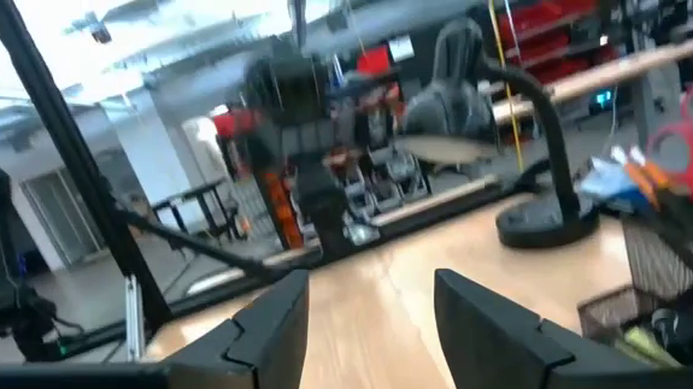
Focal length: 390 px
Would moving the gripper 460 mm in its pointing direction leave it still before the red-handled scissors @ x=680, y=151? No.
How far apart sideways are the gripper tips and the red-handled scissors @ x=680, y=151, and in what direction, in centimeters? I'd say 25.6 cm to the right.
